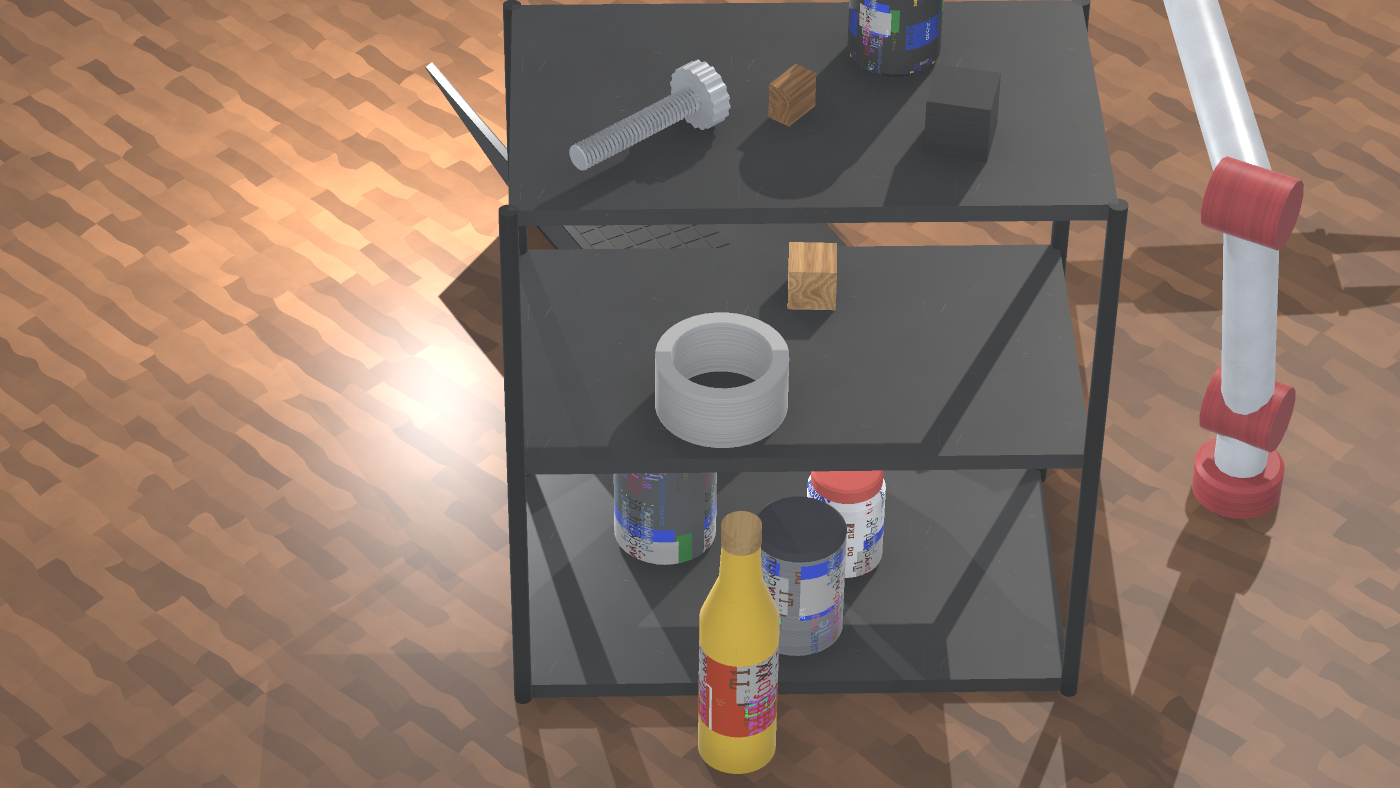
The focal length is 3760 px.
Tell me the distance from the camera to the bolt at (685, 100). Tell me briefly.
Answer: That's 2.67 meters.
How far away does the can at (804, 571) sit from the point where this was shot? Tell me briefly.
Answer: It's roughly 2.89 meters from the lens.
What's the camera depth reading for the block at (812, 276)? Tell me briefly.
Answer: 2.89 meters or so.
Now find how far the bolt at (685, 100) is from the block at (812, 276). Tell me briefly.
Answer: 0.27 meters
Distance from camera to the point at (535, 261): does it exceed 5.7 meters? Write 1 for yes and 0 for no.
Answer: 0
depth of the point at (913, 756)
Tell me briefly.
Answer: Its depth is about 2.89 meters.
